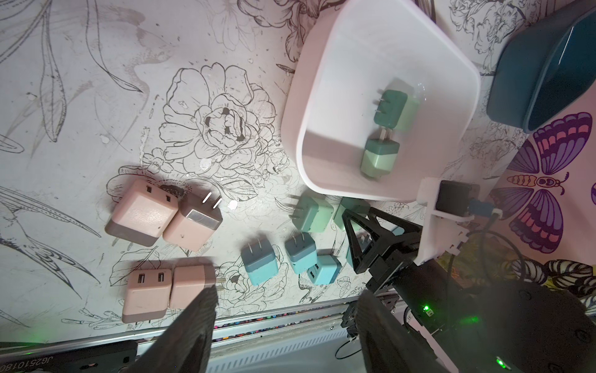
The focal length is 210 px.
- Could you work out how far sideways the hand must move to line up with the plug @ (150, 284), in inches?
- 5.7 in left or so.
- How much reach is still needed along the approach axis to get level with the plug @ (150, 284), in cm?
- Approximately 8.8 cm.
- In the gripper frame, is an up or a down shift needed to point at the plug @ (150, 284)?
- The gripper should go down.
